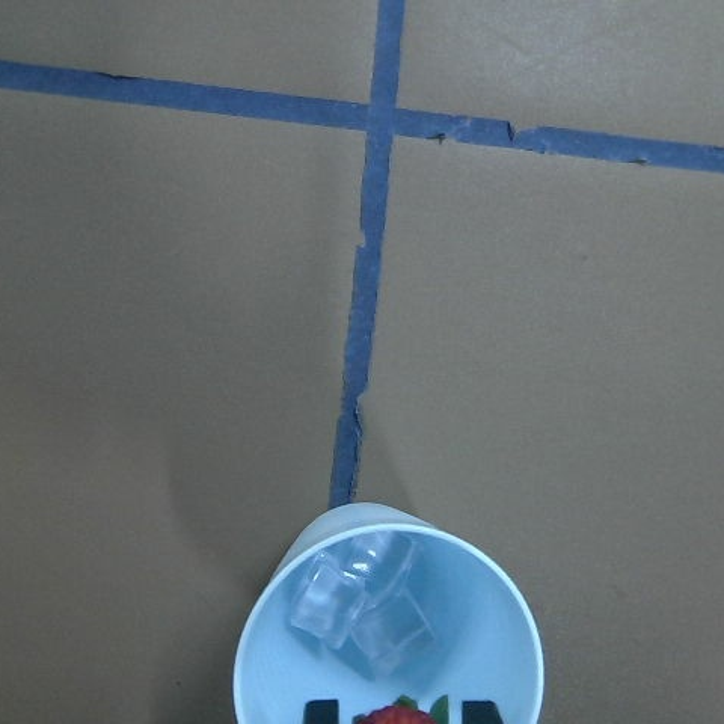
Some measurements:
Operator: How far should the jaws open to grab the ice at pixel [329, 599]?
Robot: 2.3 centimeters
Operator: Tell me the distance from the viewpoint to the ice at pixel [329, 599].
Robot: 24.5 centimeters
